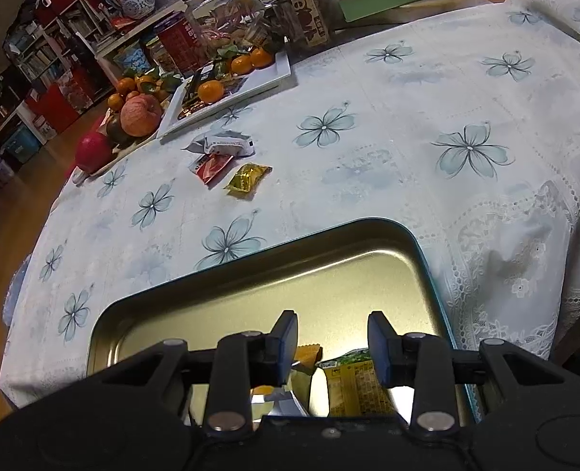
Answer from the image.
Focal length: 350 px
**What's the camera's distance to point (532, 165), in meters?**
Around 0.258m.

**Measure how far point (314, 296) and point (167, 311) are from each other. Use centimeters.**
About 14.9cm.

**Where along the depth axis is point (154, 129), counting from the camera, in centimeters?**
It's 61.8cm away.

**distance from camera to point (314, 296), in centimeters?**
Its depth is about 27.4cm.

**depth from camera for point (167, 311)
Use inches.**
Estimated at 12.8in.

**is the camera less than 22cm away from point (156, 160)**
No.

